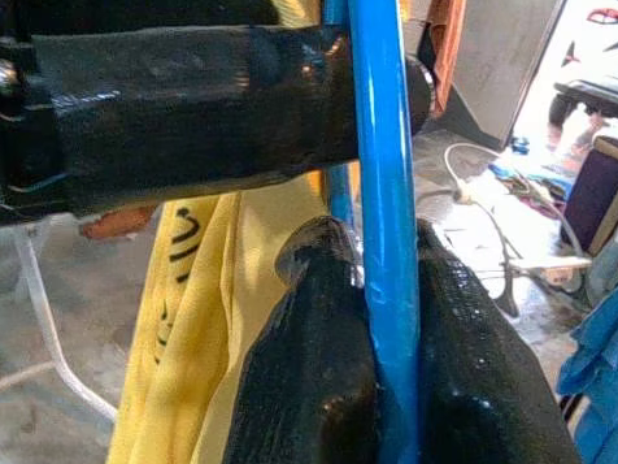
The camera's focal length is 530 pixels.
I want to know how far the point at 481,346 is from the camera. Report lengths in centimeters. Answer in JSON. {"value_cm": 6.3}
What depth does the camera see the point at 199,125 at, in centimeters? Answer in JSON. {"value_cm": 7.5}
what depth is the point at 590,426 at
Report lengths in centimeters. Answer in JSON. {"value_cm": 67.4}
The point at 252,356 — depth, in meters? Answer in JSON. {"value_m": 0.067}
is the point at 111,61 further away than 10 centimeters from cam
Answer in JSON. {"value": false}
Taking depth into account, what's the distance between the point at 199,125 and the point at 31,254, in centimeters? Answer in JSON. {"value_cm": 100.4}
